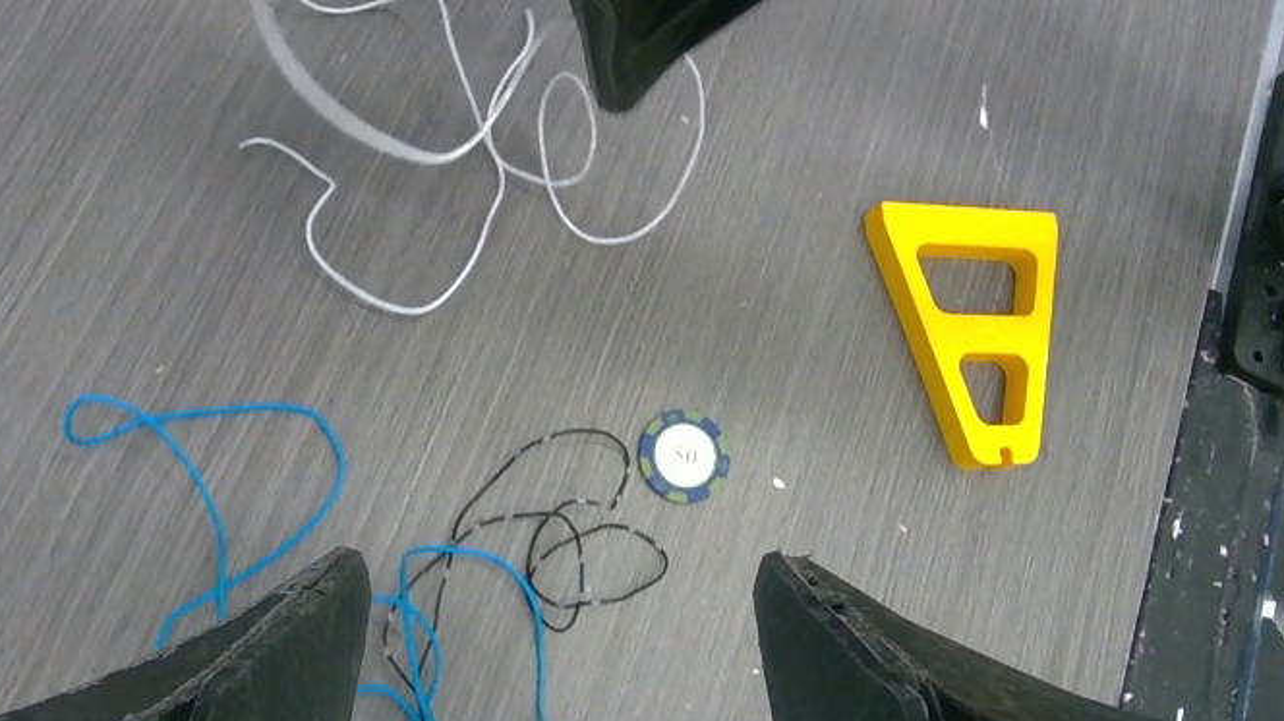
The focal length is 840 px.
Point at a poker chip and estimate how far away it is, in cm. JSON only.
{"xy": [683, 443], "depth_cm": 35.5}
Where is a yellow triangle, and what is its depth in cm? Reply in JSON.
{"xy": [917, 230], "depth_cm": 38.6}
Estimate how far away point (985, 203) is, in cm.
41.6
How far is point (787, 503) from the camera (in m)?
0.36
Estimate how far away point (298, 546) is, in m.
0.32
